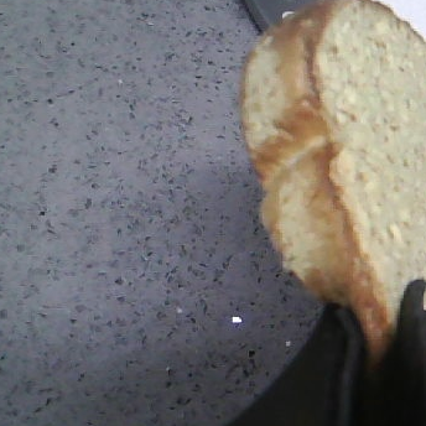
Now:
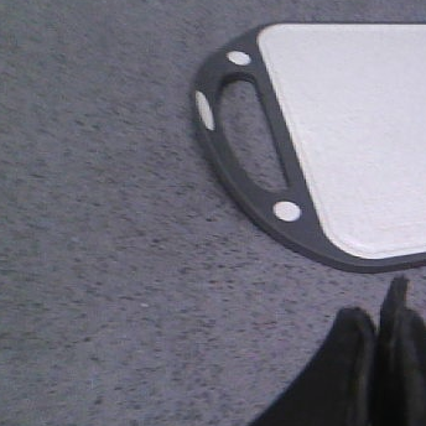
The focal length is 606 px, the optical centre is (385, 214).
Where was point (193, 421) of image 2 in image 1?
[155, 215]
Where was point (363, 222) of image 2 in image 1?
hidden
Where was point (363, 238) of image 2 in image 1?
hidden
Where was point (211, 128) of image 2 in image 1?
out of view
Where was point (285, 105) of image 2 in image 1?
out of view
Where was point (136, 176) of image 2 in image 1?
out of view
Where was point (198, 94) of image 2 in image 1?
out of view
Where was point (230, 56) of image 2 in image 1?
out of view
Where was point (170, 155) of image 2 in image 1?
out of view
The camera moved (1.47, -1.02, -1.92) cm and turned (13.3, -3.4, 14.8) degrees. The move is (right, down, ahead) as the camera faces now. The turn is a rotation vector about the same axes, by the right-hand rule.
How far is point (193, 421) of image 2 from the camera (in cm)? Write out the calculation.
Match in image 1: (155, 215)
Lens distortion: small
Without the rotation = (155, 215) rotated by (-13.3, 3.4, -14.8) degrees = (213, 411)
Parallax in x = 213 − 193 = 20 px
Pixels from centre = 213 − 385 = -172 px
Depth = (focal length × move right − pixels from centre × move ahead) ÷ parallax = (606 × 1.47 − (-172) × (-1.92)) ÷ 20 = (890.82 − 330.24) ÷ 20 = 560.58 ÷ 20 = 28.0 cm
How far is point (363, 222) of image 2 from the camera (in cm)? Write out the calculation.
Match in image 1: hidden, so can't triangulate
Estimated depth ≈ 37.6 cm
